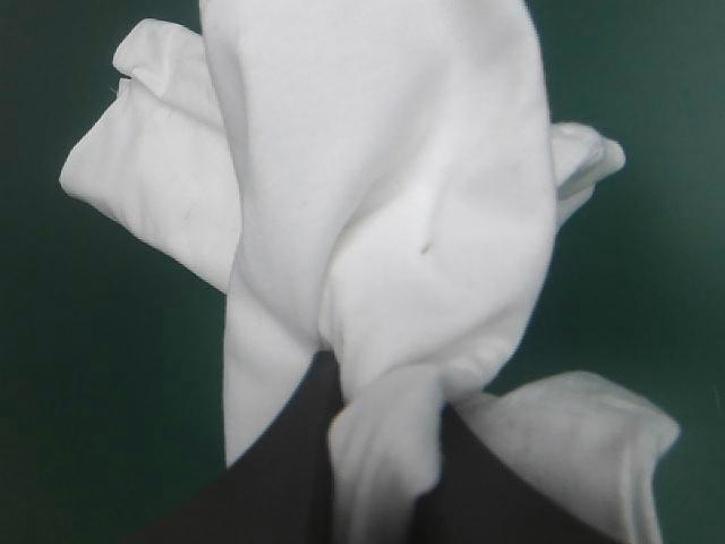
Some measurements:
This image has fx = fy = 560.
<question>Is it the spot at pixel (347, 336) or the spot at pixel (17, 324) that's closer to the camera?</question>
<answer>The spot at pixel (347, 336), by the look of it.</answer>
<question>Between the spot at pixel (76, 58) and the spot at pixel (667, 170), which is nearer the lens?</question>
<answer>Going with the spot at pixel (667, 170).</answer>
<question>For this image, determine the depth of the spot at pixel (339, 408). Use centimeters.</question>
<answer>Roughly 9.7 centimetres.</answer>
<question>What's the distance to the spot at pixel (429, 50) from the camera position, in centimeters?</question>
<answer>I'd estimate 11.6 centimetres.</answer>
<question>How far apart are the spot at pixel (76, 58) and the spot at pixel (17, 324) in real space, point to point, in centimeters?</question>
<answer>~20.6 centimetres</answer>
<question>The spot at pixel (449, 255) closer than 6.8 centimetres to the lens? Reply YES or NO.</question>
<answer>NO</answer>
